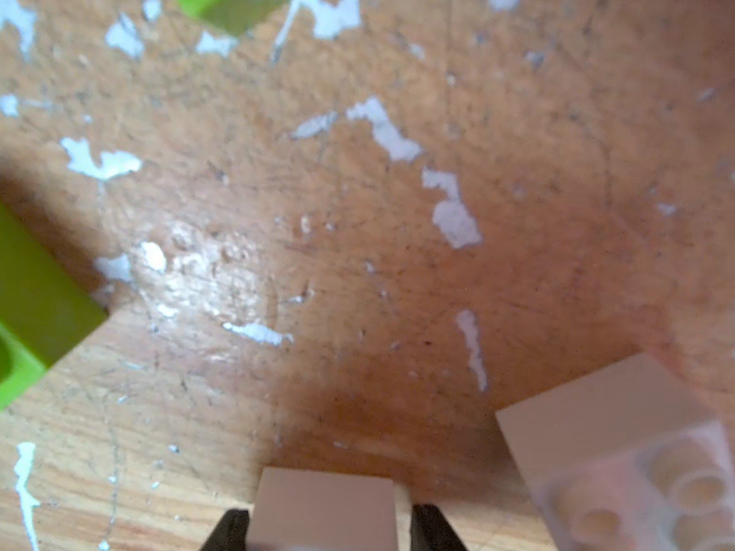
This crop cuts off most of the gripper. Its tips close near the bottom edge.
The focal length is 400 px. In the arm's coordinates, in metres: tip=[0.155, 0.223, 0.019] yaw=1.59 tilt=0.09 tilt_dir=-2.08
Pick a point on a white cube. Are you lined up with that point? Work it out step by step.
White cube: at (323, 534)
Spot straight below the gripper: (333, 530)
Gap right in the picture ~ -0.002 m
Gap up in the picture ~ 0.010 m
Picture right, in the arm's axes = (cos(yaw), sin(yaw)) = (cos(1.59), sin(1.59)) = (-0.019, 1.000)
Picture up, in the arm's axes = (-sin(yaw), cos(yaw)) = (-1.000, -0.019)
Move = gap right * picture right + gap up * picture up = -0.002 * (-0.019, 1.000) + 0.010 * (-1.000, -0.019) = (-0.010, -0.002) m
Target = tip + move = (0.155, 0.223) + (-0.010, -0.002) = (0.145, 0.221) m
Length of the move = sqrt((-0.010)**2 + (-0.002)**2) = 0.010 m
Lined up (within 0.02 m)? 0.010 < 0.02, so yes
